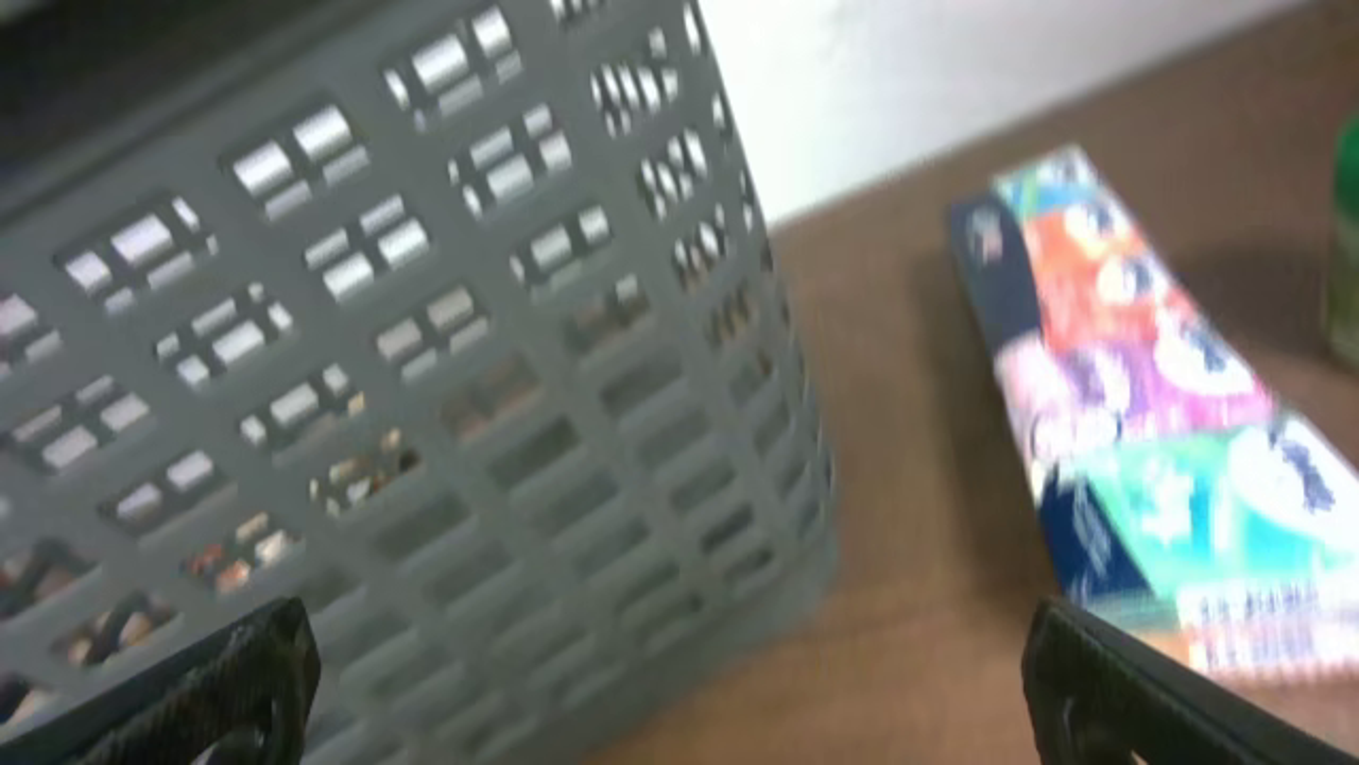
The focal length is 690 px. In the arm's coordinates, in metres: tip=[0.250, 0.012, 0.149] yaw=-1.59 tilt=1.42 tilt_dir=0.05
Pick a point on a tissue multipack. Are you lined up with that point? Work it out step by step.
Tissue multipack: at (1196, 487)
Going straight down, the gripper lands: below the picture
Error right in the picture ≈ 0.109 m
Error up in the picture ≈ 0.084 m
Picture right, in the arm's axes = (cos(yaw), sin(yaw)) = (cos(-1.59), sin(-1.59)) = (-0.019, -1.000)
Picture up, in the arm's axes = (-sin(yaw), cos(yaw)) = (1.000, -0.019)
Move = error right × picture right + error up × picture up = 0.109 × (-0.019, -1.000) + 0.084 × (1.000, -0.019) = (0.082, -0.111) m
Goal = tip + move = (0.250, 0.012) + (0.082, -0.111) = (0.332, -0.099) m
Length of the move = √(0.082² + (-0.111)²) = 0.138 m
Lined up (within 0.02 m)? 0.138 ≥ 0.02, so no
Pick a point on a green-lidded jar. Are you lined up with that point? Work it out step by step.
Green-lidded jar: at (1343, 279)
Going straight down, the gripper lands: below the picture
Error right in the picture ≈ 0.204 m
Error up in the picture ≈ 0.166 m
Picture right, in the arm's axes = (cos(yaw), sin(yaw)) = (cos(-1.59), sin(-1.59)) = (-0.019, -1.000)
Picture up, in the arm's axes = (-sin(yaw), cos(yaw)) = (1.000, -0.019)
Move = error right × picture right + error up × picture up = 0.204 × (-0.019, -1.000) + 0.166 × (1.000, -0.019) = (0.162, -0.207) m
Goal = tip + move = (0.250, 0.012) + (0.162, -0.207) = (0.412, -0.195) m
Length of the move = √(0.162² + (-0.207)²) = 0.263 m
Lined up (within 0.02 m)? 0.263 ≥ 0.02, so no
